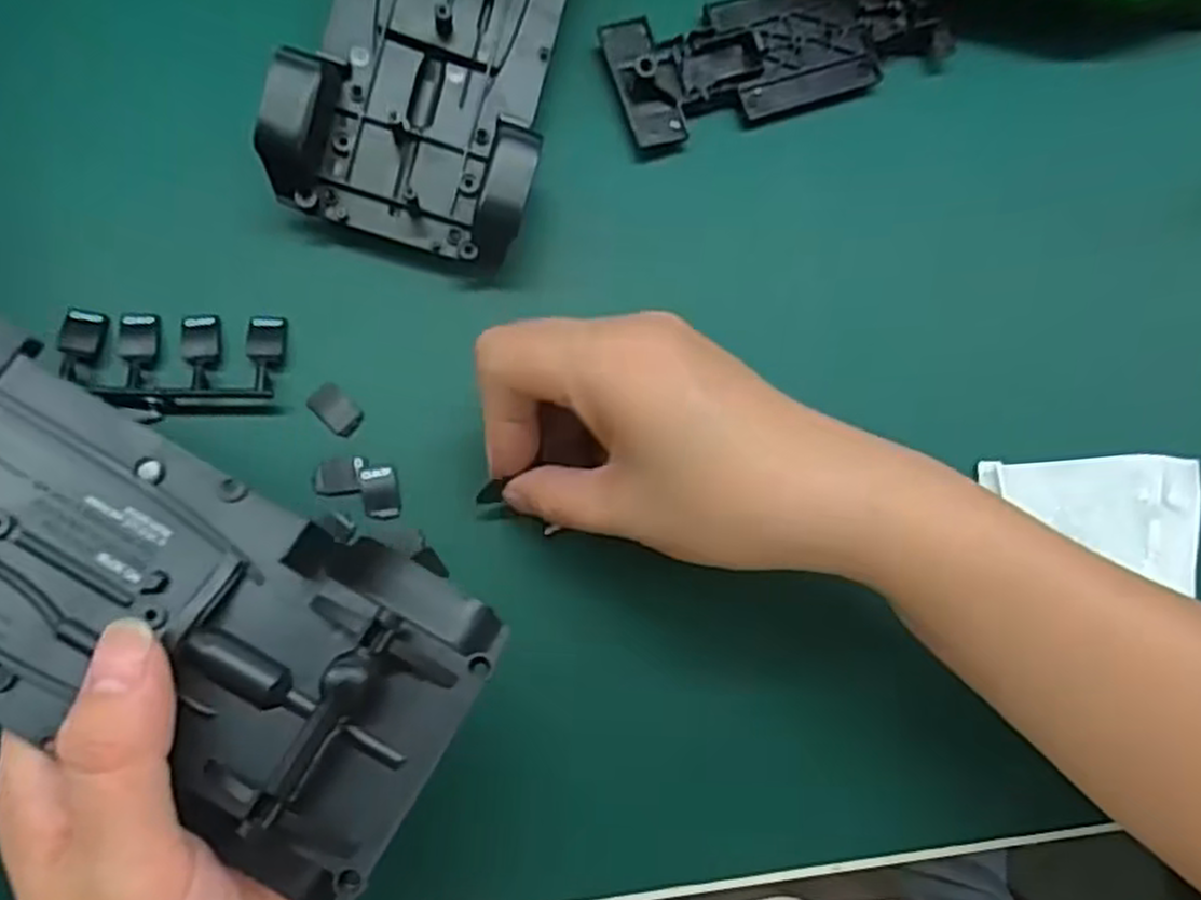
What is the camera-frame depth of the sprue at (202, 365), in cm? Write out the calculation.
Opposite edges: (56, 349), (287, 357)
True span across the view ≈ 7.2 cm
Span in pixels = sqrt((287 - 56)^2 + (357 - 349)^2) = 231 px
Focal length ≈ 860 px
Distance from the camera = focal length * true span / span in pixels = 860 * 7.2 / 231 = 26.8 cm
